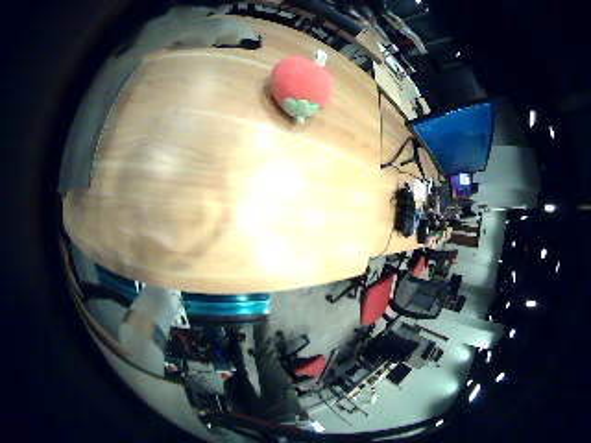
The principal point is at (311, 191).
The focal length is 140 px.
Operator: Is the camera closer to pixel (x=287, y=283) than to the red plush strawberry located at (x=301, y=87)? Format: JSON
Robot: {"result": false}
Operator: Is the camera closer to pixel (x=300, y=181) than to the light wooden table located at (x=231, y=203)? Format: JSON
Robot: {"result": false}
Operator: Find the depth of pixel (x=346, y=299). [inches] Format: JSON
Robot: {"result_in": 57.7}
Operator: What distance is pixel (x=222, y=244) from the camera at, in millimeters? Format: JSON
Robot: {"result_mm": 208}
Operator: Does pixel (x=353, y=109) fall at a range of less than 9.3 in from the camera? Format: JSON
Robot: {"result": false}
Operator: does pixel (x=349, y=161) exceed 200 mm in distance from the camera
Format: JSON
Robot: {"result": true}
